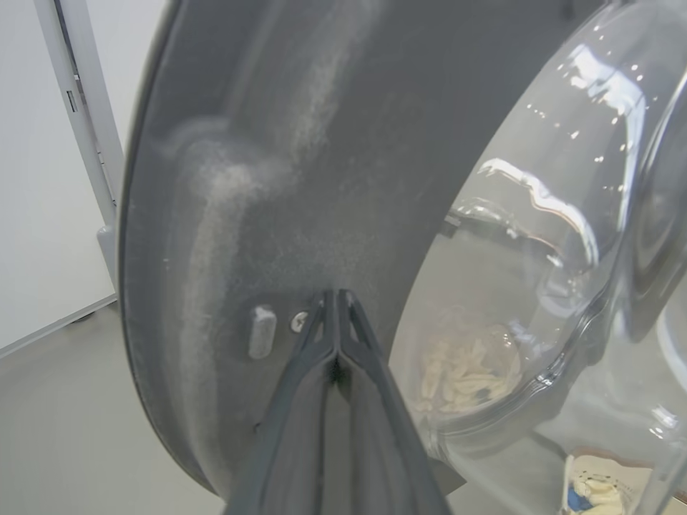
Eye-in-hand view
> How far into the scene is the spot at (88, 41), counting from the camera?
around 18.6 inches
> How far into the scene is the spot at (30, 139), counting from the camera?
around 19.1 inches
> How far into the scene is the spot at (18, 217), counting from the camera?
around 20.2 inches
